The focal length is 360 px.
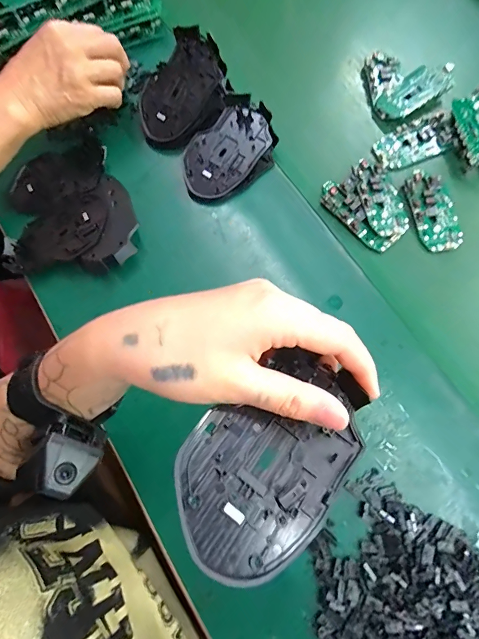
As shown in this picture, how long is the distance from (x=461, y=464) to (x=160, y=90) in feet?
1.605

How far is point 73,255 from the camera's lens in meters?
0.366

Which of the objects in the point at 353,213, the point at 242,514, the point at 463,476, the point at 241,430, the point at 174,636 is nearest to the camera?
the point at 242,514

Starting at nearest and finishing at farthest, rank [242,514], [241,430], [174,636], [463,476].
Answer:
1. [242,514]
2. [241,430]
3. [174,636]
4. [463,476]

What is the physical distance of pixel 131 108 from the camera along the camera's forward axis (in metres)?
0.431

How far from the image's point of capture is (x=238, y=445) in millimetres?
185

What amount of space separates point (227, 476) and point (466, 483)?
0.842 ft

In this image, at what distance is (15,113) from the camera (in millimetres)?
342

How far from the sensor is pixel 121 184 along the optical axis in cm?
39.6

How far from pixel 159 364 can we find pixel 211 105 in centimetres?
34.2

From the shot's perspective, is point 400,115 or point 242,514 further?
point 400,115

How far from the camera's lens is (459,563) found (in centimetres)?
29.5

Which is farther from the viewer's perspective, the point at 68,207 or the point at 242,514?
the point at 68,207

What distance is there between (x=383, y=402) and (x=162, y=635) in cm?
26.2

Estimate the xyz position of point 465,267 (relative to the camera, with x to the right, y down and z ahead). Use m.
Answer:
(0.235, -0.055, 0.376)

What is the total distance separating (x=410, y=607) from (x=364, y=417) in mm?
146

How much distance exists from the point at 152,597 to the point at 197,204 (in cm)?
36.8

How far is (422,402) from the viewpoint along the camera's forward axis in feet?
1.101

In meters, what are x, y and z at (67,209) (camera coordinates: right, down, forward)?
(-0.190, -0.121, 0.393)

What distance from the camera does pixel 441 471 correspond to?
0.320 m

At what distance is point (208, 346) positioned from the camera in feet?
0.555

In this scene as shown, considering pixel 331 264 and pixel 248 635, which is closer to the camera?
pixel 248 635

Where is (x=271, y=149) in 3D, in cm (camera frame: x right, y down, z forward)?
(3.6, -19.2, 40.6)
